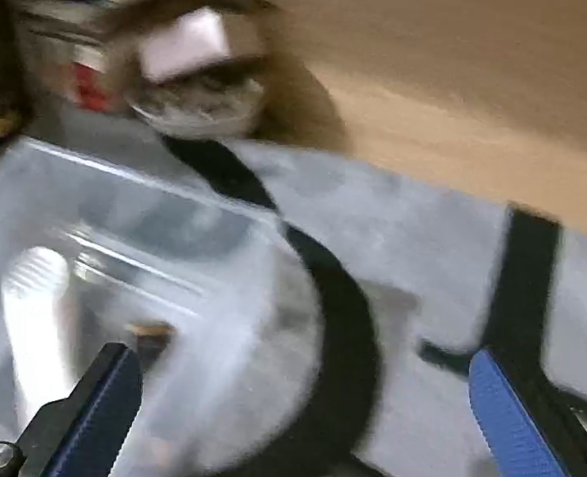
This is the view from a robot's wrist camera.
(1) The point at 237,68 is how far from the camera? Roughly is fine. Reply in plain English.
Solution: The depth is 0.38 meters.
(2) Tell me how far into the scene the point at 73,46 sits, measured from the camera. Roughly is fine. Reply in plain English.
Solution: The camera is 0.34 meters from the point at 73,46.
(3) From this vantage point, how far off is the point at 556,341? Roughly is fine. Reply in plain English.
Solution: About 0.27 meters from the camera.
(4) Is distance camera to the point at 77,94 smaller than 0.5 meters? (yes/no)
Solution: Yes.
